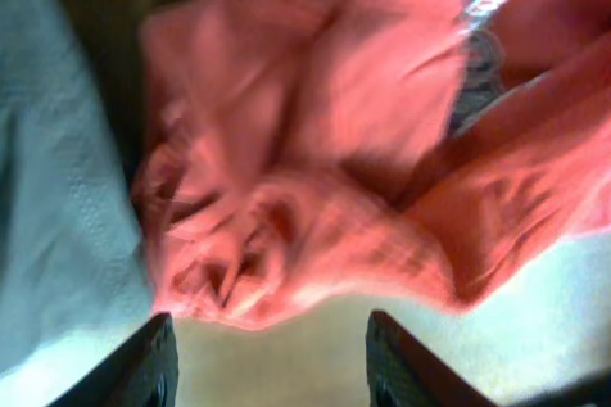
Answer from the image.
left/right distance from the fingertips to the blue-grey garment @ (0,230)
Answer:
Looks like 8.9 cm to the left.
How far ahead of your fingertips is the blue-grey garment @ (0,230), counting only the way the gripper faces?
Answer:
4.4 cm more.
